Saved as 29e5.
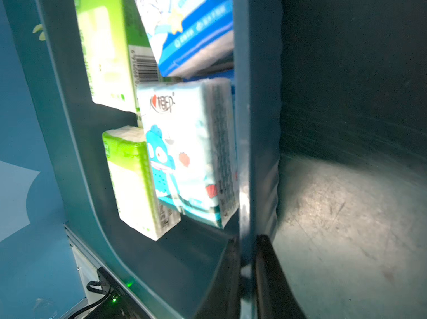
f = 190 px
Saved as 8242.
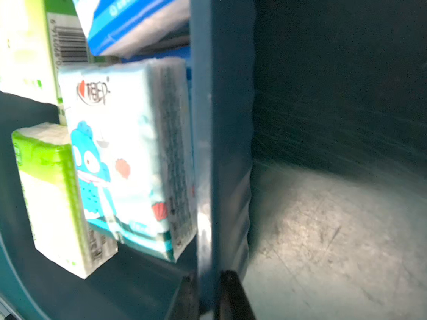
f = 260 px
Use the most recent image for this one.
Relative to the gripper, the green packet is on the left.
